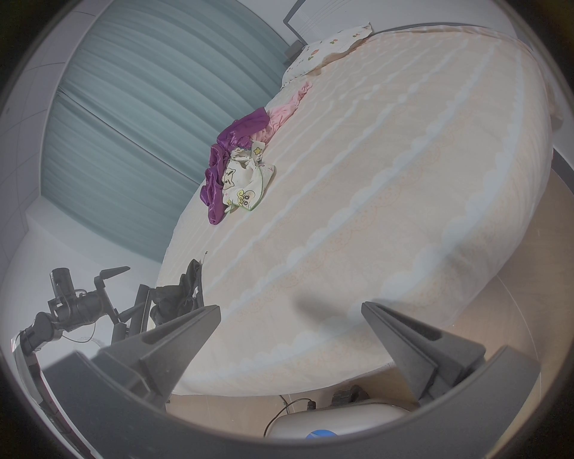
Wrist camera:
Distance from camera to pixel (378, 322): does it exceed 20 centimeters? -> no
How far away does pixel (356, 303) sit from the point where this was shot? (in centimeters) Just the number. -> 10.1
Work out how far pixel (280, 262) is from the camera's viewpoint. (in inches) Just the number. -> 6.7
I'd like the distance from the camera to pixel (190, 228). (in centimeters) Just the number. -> 65.9
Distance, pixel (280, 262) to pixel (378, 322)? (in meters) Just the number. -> 0.117
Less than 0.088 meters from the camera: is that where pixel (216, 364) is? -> no
